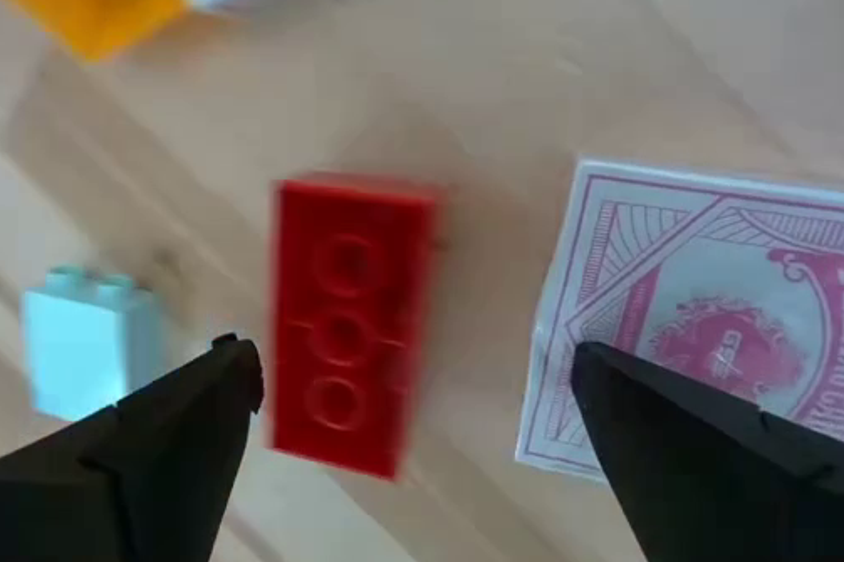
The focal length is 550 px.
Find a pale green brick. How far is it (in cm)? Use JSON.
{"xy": [83, 351], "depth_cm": 14.3}
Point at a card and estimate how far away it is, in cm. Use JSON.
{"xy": [718, 343], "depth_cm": 11.5}
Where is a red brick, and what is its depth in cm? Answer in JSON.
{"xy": [346, 343], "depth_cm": 11.7}
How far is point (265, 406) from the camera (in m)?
0.150
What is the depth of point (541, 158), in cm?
11.3
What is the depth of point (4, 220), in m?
0.156
